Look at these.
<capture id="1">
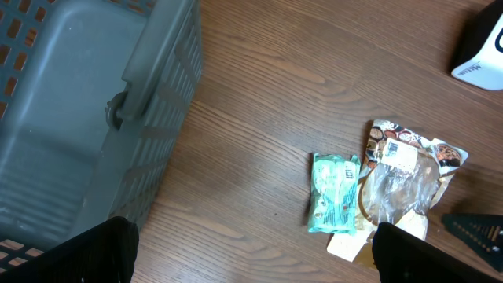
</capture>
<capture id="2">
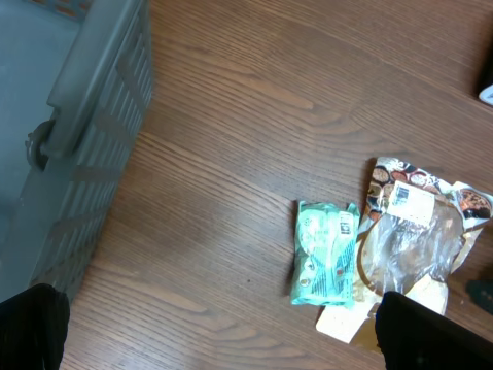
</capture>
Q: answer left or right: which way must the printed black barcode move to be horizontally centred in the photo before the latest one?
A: left
